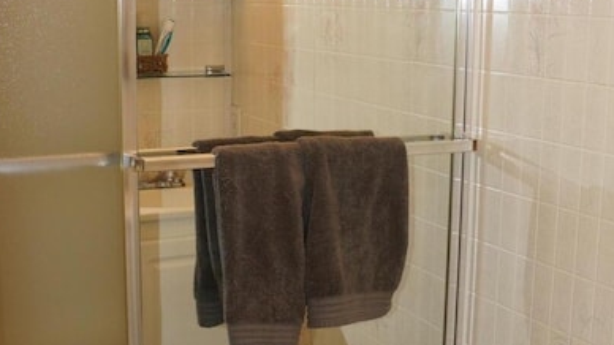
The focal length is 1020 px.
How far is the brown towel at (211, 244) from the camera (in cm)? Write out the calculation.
Endpoints: (245, 137), (202, 328)
Real span: about 38.1 cm
Apparent span = sqrt((245 - 202)^2 + (328 - 137)^2) = 196 px
Distance from the camera = focal length * real span / apparent span = 1020 * 38.1 / 196 = 198.3 cm
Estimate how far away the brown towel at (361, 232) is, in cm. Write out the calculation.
Endpoints: (354, 136), (359, 324)
Real span: about 38.4 cm
Apparent span = sqrt((359 - 354)^2 + (324 - 136)^2) = 188 px
Distance from the camera = focal length * real span / apparent span = 1020 * 38.4 / 188 = 208.3 cm
